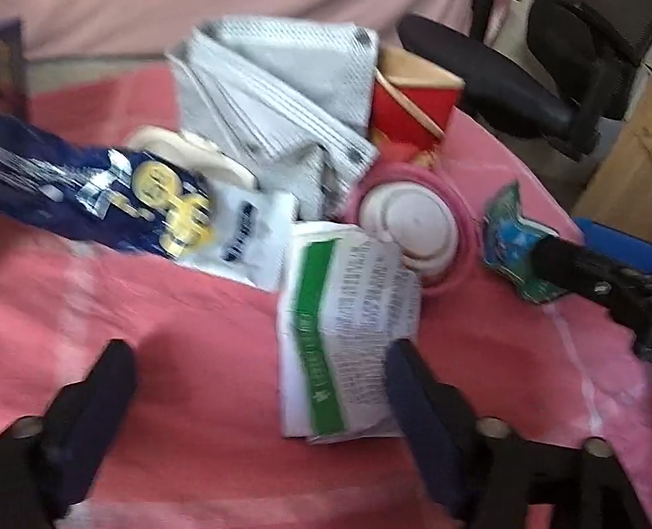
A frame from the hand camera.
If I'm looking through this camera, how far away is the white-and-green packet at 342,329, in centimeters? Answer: 13.0
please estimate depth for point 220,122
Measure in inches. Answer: 5.8
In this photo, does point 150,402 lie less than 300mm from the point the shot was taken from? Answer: yes
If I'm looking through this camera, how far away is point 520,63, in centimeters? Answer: 120.1
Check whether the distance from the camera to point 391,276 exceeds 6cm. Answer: yes
